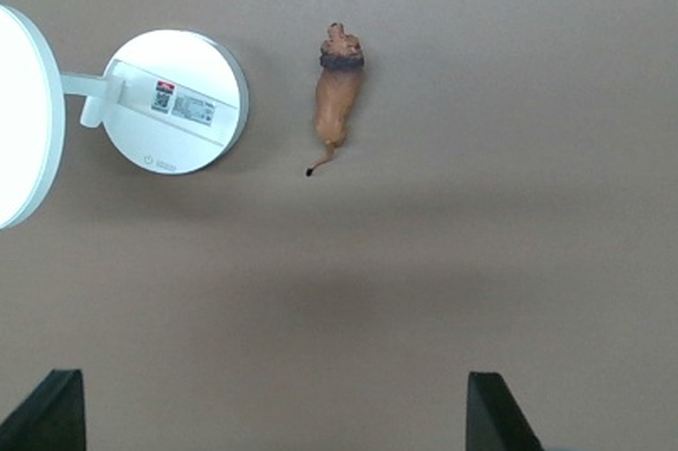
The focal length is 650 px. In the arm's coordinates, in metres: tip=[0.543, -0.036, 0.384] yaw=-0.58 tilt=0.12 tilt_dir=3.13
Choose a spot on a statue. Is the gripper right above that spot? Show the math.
Statue: at (338, 96)
Where the gripper would land: (352, 144)
Offset right in the image ~ -0.007 m
Offset up in the image ~ 0.046 m
Image right, in the arm's axes = (cos(yaw), sin(yaw)) = (cos(-0.58), sin(-0.58)) = (0.836, -0.548)
Image up, in the arm's axes = (-sin(yaw), cos(yaw)) = (0.548, 0.836)
Move = offset right * image right + offset up * image up = -0.007 * (0.836, -0.548) + 0.046 * (0.548, 0.836) = (0.019, 0.042) m
Target = tip + move = (0.543, -0.036) + (0.019, 0.042) = (0.562, 0.006) m
Distance to move = sqrt(0.019**2 + 0.042**2) = 0.046 m
Lined up (within 0.02 m)? 0.046 >= 0.02, so no
